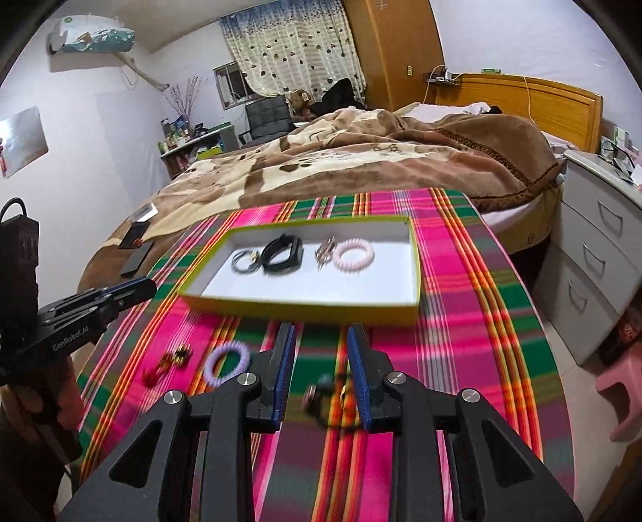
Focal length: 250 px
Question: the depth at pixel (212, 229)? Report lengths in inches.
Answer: Estimated at 18.9in.

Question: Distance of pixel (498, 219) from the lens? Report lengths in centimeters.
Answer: Its depth is about 50.5cm.

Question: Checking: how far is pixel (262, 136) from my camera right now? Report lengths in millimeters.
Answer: About 2211mm from the camera.

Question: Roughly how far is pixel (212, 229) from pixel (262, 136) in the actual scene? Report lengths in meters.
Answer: Roughly 2.174m in a straight line.

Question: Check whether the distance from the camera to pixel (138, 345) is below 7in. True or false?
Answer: False

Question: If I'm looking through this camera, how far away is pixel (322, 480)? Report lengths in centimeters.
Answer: Approximately 12.8cm.

